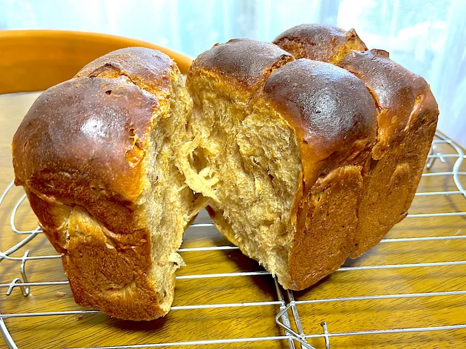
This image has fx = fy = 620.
Operator: What depth would a depth sensor at the camera report for the surface at (3,267)?
Robot: Roughly 13.6 inches from the viewpoint.
Operator: How far back from the lens is the pull-apart bread loaf at (111,179)?
Robot: I'd estimate 10.5 inches.
Operator: Give the depth of the surface at (59,197) relative to the camera.
Robot: 11.0 inches, roughly.
Operator: What's the depth of the surface at (64,131) in this frame?
Robot: I'd say 10.6 inches.
